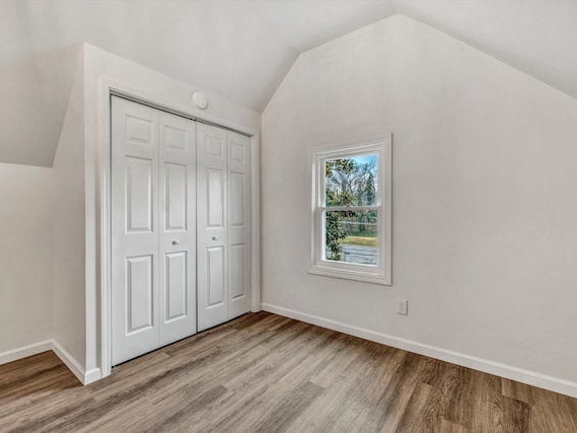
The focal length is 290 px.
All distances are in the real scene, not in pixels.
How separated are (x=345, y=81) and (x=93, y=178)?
2364 millimetres

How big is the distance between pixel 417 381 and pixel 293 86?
296 centimetres

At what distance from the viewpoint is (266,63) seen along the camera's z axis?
9.82 ft

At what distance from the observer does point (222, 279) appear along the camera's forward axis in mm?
3045

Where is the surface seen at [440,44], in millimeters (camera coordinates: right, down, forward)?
(1214, -1385, 2372)

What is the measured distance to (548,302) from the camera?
6.75 feet

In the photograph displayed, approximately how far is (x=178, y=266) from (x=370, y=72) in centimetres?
252

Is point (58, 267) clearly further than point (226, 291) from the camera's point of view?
No

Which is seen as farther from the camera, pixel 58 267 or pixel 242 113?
pixel 242 113

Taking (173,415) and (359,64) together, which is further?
(359,64)

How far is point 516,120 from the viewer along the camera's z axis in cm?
212

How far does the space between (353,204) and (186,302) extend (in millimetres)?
1882

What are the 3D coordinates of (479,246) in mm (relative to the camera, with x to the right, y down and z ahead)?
(1444, 231, 2262)

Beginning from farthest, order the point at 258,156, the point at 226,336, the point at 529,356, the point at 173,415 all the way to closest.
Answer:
the point at 258,156, the point at 226,336, the point at 529,356, the point at 173,415

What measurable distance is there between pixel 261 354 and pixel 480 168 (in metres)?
2.27

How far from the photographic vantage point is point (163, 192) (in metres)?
2.48

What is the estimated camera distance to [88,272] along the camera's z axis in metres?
2.01

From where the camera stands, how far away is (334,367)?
2262mm

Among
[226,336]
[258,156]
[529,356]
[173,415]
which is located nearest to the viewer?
[173,415]

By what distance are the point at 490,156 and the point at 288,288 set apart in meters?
2.24

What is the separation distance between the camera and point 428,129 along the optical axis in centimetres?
243

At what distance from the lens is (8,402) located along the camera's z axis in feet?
5.78

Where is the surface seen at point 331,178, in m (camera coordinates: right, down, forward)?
(0.44, -0.40, 3.08)
